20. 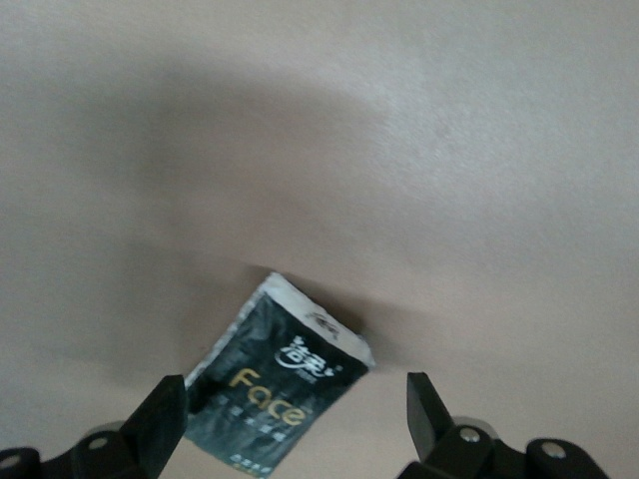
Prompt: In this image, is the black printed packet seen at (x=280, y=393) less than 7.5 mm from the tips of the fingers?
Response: no

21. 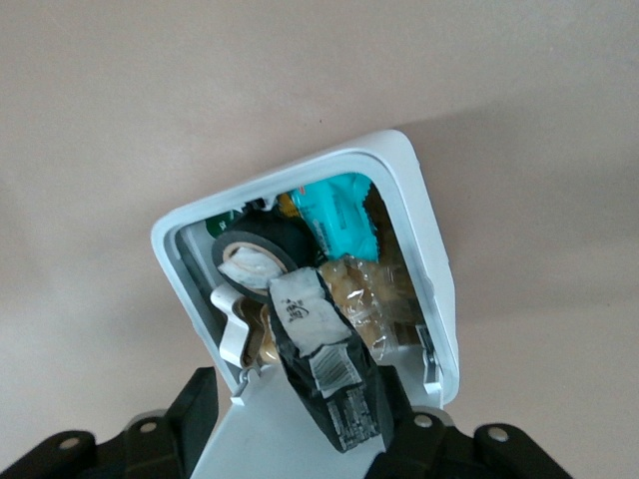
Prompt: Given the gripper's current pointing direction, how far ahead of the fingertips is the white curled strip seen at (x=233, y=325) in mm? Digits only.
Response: 74

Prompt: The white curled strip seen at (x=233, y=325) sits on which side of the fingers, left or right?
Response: left

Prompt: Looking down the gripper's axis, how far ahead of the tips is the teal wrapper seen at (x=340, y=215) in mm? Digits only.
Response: 37

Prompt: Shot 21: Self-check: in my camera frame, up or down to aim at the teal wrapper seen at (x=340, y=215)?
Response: up

